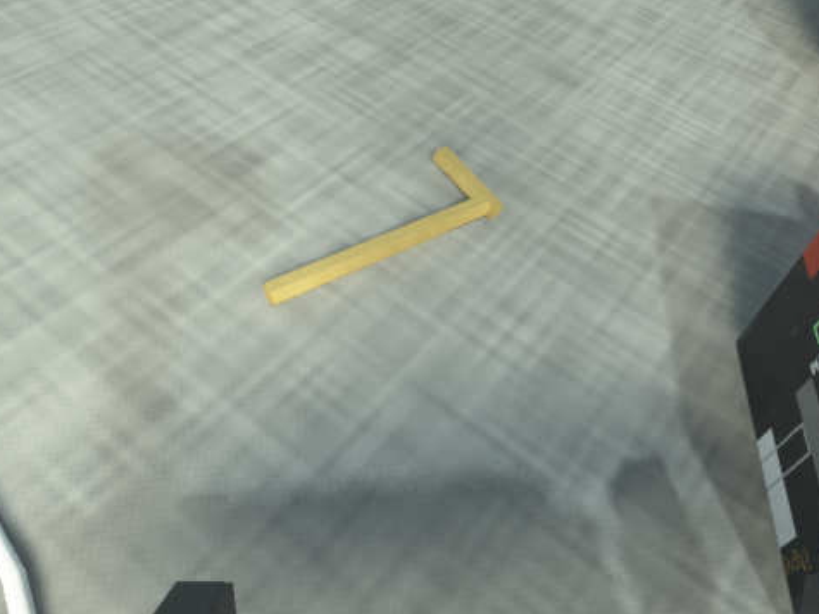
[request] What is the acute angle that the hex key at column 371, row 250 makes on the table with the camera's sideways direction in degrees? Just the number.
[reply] 33
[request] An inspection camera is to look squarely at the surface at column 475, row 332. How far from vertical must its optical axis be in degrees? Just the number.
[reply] 0
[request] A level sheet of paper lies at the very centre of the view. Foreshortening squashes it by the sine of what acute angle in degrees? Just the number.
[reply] 53
